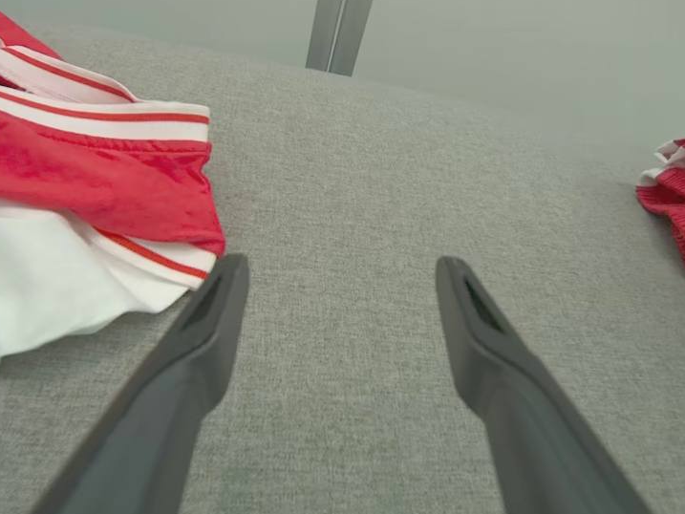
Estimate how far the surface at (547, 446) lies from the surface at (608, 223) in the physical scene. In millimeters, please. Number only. 279
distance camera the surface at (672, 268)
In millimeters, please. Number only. 282
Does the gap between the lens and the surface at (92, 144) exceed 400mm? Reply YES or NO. NO
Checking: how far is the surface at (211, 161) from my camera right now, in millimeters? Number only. 247
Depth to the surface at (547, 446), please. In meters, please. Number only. 0.065
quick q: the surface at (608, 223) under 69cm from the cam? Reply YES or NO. YES
